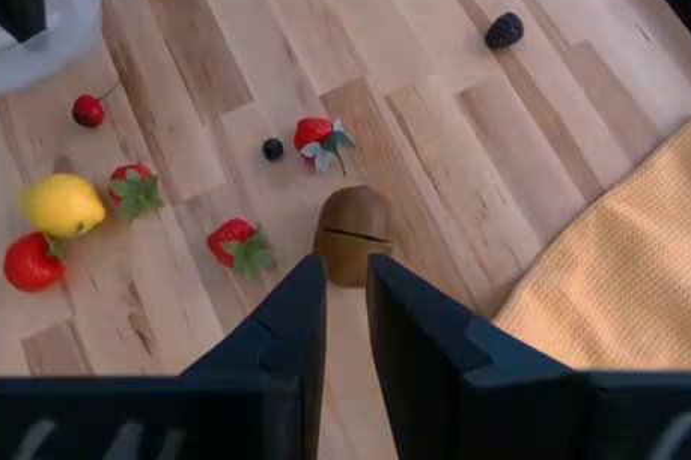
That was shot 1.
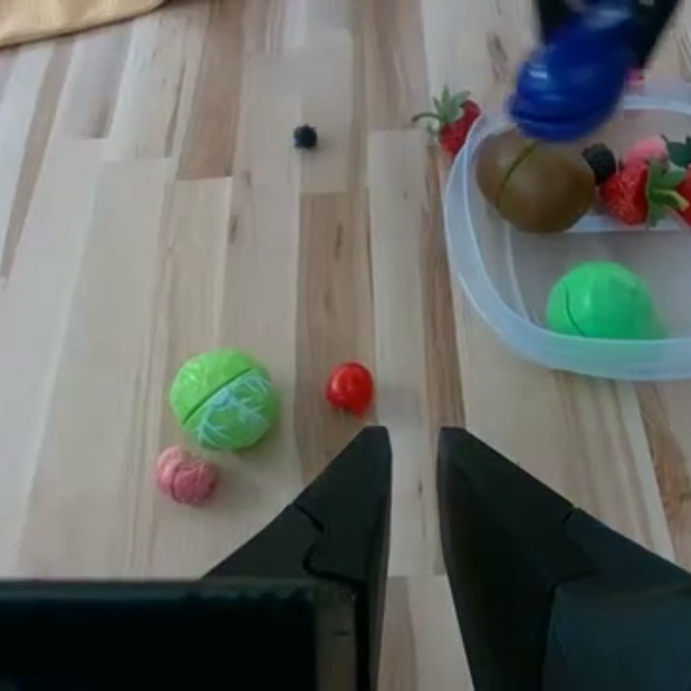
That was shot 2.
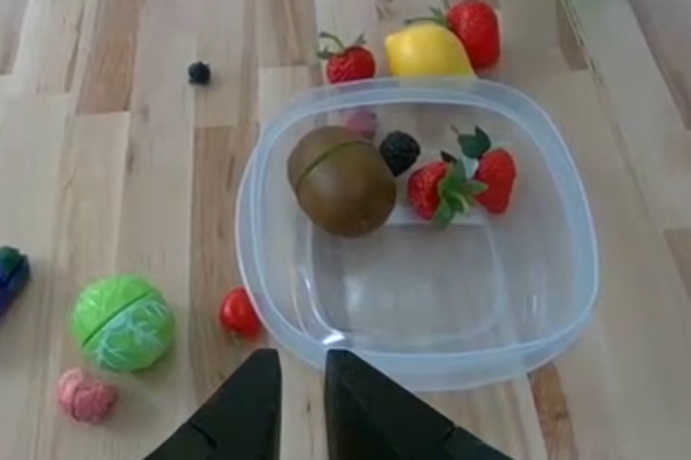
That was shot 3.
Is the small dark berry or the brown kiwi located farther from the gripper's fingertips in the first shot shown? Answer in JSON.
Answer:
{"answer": "small dark berry"}
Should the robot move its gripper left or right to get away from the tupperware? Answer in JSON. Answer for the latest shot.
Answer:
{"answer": "left"}
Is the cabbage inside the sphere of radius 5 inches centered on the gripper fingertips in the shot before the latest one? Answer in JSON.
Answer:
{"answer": false}
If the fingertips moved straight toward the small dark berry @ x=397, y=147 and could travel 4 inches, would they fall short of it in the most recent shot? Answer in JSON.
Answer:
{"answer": true}
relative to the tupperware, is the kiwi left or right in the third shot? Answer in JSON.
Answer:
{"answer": "left"}
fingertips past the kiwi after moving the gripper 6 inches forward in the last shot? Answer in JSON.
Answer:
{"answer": false}
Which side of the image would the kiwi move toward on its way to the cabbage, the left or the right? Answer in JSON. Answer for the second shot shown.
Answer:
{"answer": "left"}
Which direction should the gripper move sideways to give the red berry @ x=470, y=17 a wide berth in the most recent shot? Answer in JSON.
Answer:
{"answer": "left"}
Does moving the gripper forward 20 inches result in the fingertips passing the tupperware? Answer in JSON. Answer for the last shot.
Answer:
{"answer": true}
